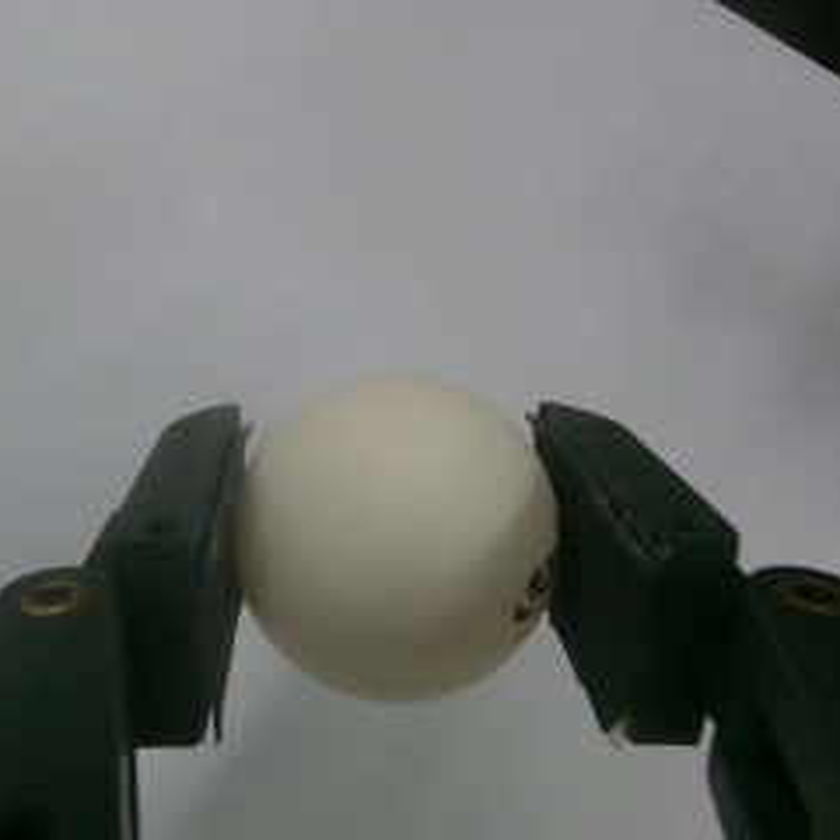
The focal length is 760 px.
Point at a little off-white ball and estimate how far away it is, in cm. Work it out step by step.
Location: (397, 533)
Endpoints: (239, 539), (554, 539)
Apparent size = 554 - 239 = 315 px
Real size ≈ 3.2 cm
Depth = focal length * real size / apparent size = 760 * 3.2 / 315 = 7.7 cm
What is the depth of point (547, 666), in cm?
18.9
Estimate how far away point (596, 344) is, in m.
0.246
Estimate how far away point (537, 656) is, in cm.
18.9
